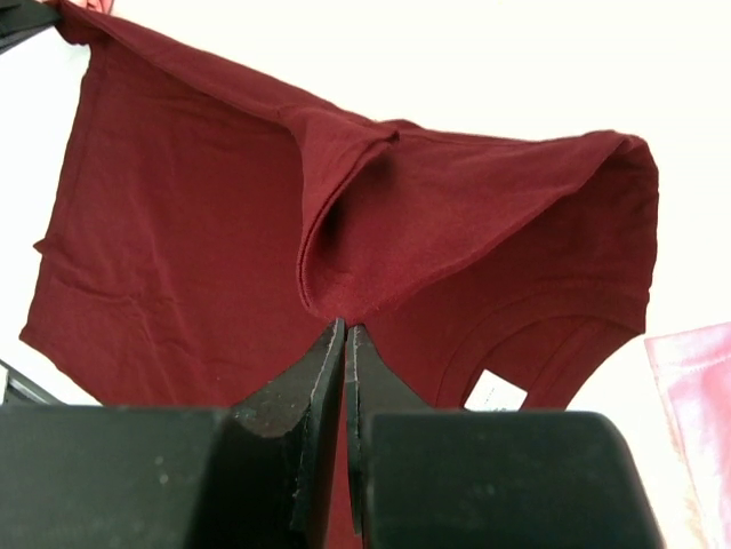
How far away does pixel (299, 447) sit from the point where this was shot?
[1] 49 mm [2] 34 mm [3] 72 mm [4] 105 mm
[1]
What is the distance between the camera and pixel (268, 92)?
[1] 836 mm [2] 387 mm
[2]
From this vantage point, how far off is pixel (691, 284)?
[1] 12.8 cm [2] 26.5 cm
[2]
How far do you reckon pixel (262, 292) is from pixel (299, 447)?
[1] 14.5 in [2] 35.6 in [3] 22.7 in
[1]
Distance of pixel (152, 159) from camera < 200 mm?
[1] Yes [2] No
[2]
